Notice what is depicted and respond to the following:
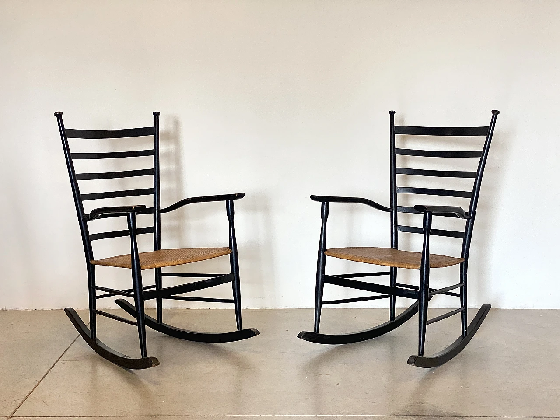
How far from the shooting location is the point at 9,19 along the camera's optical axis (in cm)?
291

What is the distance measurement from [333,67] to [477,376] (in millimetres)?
1773

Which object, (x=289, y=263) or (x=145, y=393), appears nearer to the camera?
(x=145, y=393)

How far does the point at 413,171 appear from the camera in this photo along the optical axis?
98.1 inches

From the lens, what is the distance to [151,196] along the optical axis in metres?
3.02

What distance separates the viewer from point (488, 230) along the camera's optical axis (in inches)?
116

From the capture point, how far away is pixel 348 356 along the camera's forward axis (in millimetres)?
2238

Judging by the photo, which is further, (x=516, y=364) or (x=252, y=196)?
(x=252, y=196)

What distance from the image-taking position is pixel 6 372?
2109 mm

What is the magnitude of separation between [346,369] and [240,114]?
5.09 ft

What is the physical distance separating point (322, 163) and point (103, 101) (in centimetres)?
132

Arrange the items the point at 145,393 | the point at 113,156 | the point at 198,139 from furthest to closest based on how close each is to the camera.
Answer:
1. the point at 198,139
2. the point at 113,156
3. the point at 145,393

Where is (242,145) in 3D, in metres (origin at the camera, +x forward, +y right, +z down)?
(2.95, -0.22, -0.37)

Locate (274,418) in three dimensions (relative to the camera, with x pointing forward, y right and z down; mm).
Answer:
(1691, -17, 692)

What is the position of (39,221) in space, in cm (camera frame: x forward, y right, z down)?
(303, -143, 7)

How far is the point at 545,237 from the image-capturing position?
2922 millimetres

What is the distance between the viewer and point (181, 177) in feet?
9.77

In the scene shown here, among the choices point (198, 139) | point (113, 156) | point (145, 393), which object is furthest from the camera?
point (198, 139)

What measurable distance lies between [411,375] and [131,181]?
1.89 m

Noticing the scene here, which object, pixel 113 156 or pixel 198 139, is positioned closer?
pixel 113 156

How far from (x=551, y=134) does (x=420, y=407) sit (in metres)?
1.88

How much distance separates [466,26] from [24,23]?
8.21 feet

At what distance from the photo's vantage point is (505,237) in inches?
115
